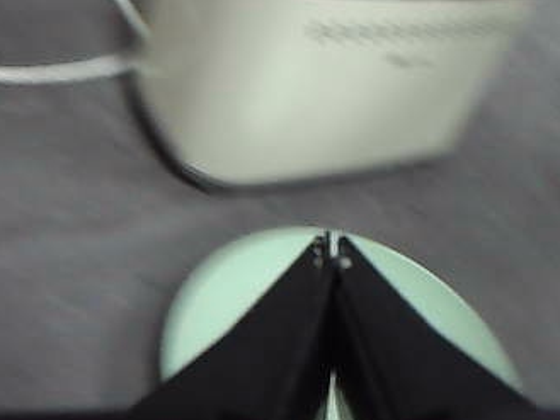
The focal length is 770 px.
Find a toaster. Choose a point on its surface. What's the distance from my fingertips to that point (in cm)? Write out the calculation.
Where the fingertips would meet: at (330, 261), depth ~ 13.3 cm
Toaster: at (305, 62), depth ~ 45.4 cm
Forward = object depth - fingertip depth = 45.4 - 13.3 = 32.1 cm
Right of the fingertips ~ -1.5 cm
Down from the fingertips ~ -5.3 cm
Straight-line distance = sqrt(forward**2 + right**2 + down**2) = sqrt(32.1**2 + (-1.5)**2 + (-5.3)**2) = 32.6 cm
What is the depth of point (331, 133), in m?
0.512
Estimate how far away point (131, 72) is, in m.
0.599
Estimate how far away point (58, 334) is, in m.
0.407
